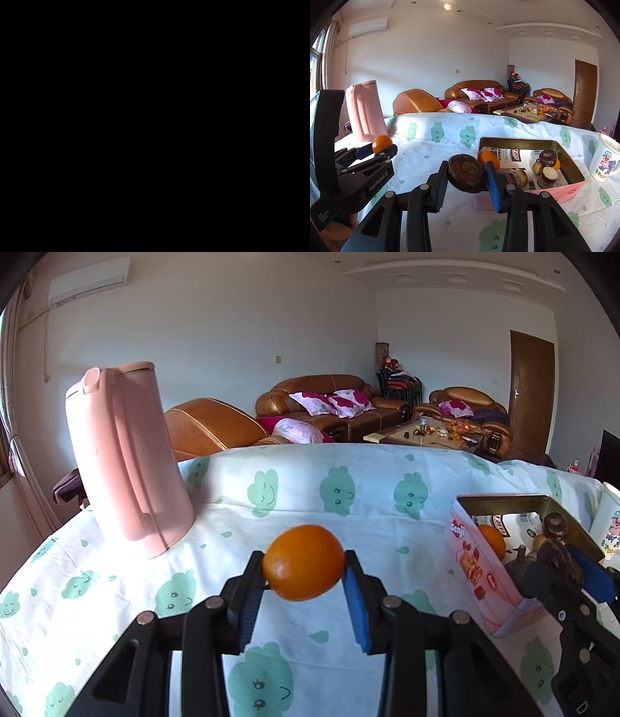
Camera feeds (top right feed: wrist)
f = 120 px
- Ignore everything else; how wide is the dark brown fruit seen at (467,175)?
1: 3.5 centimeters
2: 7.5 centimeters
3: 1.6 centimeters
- 1
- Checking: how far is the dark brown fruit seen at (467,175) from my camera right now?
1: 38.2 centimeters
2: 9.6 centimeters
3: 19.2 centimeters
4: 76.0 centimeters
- 2
